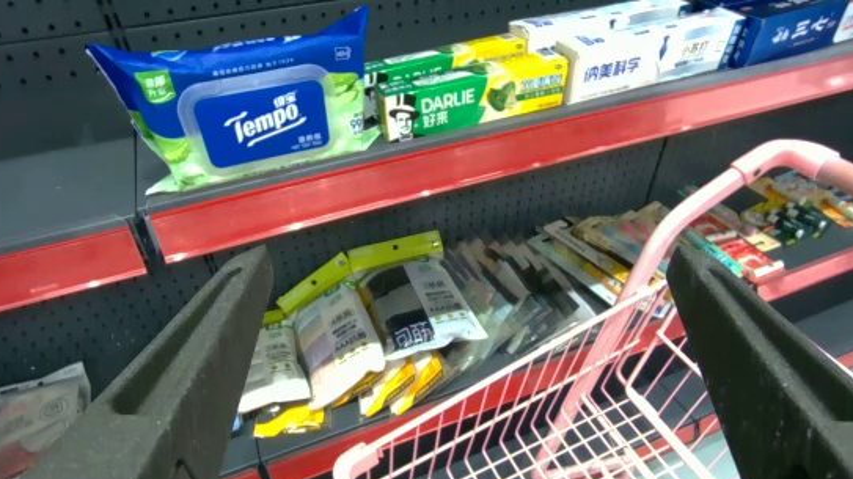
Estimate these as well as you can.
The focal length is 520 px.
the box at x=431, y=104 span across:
2.0 inches.
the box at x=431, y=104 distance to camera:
18.6 inches.
